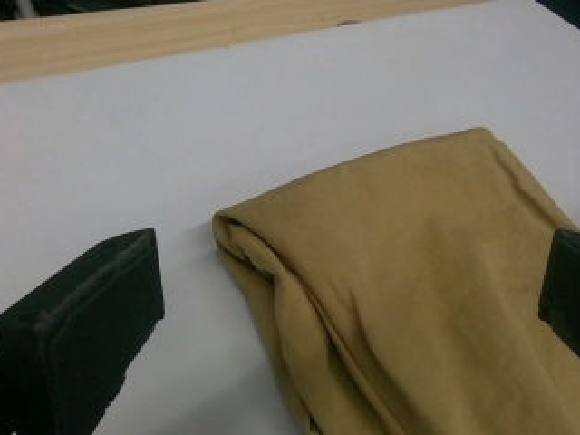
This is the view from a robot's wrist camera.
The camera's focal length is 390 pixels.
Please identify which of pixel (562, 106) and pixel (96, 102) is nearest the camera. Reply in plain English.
Looks like pixel (96, 102).
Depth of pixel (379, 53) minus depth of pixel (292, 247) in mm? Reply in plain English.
About 155 mm further away.
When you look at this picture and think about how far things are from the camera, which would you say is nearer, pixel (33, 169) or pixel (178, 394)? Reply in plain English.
Pixel (178, 394), by the look of it.
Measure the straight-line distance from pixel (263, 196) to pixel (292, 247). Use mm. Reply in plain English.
Close to 29 mm.
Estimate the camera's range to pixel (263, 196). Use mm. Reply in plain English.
168 mm or so.
